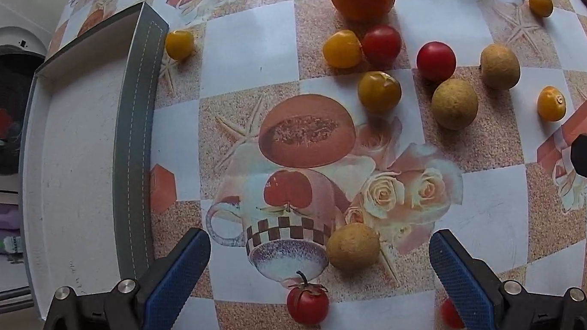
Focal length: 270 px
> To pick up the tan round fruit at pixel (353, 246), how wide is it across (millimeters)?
26 mm.
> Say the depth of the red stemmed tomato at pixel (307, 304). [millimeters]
114 mm.
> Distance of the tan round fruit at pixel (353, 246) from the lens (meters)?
0.114 m.
